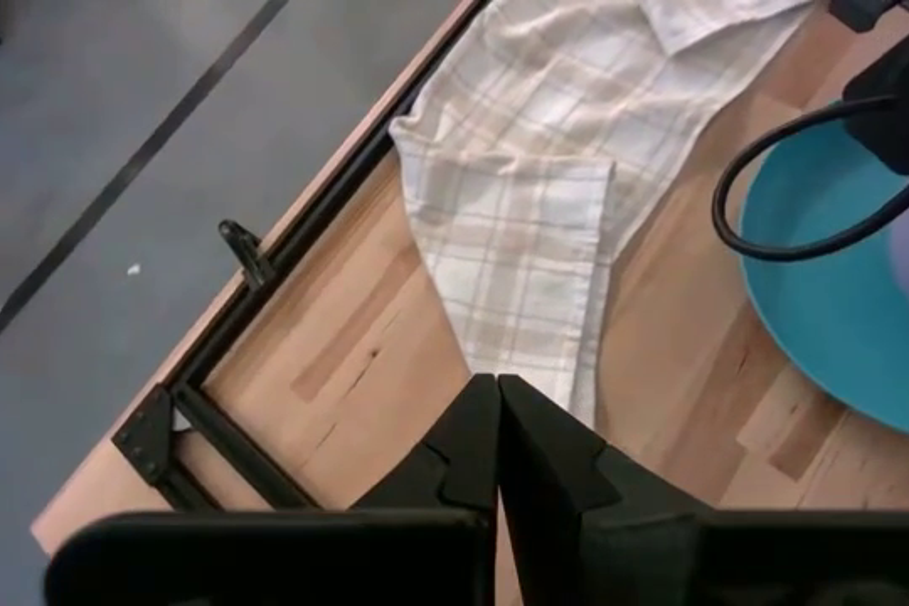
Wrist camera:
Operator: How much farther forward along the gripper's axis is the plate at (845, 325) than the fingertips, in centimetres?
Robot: approximately 24.4 centimetres
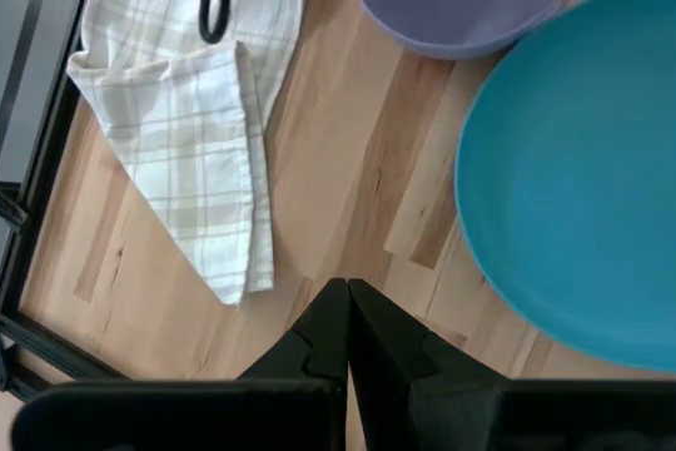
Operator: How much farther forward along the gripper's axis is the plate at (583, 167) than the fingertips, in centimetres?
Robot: approximately 20.1 centimetres
